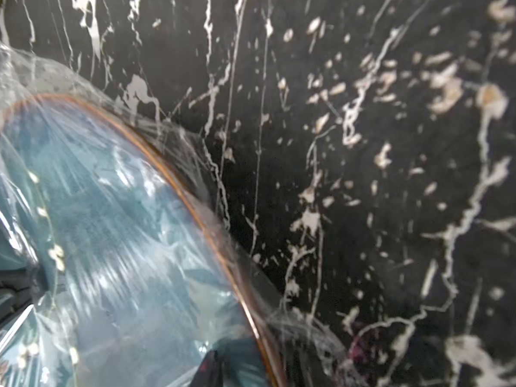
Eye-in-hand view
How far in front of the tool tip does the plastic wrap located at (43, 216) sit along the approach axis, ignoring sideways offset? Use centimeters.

6

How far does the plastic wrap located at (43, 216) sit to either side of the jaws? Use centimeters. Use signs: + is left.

10

